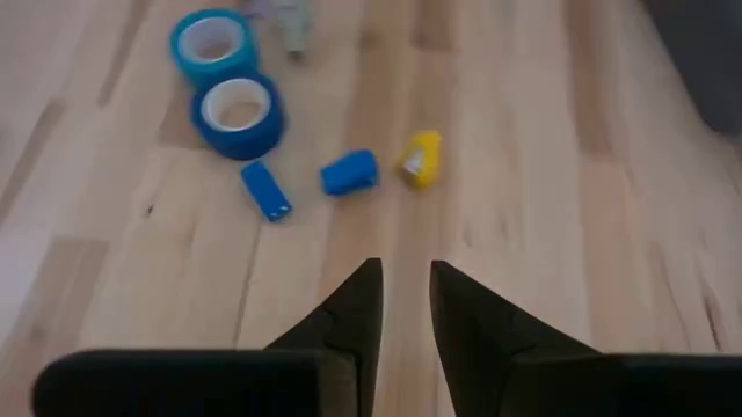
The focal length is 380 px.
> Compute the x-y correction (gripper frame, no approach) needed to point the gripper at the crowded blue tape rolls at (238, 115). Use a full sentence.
The sideways and vertical offset from the gripper's axis to the crowded blue tape rolls at (238, 115) is 4.4 inches to the left and 0.9 inches up.
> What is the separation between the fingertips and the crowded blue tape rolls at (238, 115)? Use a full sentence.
The distance from the fingertips to the crowded blue tape rolls at (238, 115) is 8.9 inches.
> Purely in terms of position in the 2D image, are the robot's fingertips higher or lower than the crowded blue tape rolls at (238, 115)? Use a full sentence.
In the 2D image, the robot's fingertips appear lower than the crowded blue tape rolls at (238, 115).
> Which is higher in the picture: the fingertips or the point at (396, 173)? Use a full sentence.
The point at (396, 173) is higher in the picture.
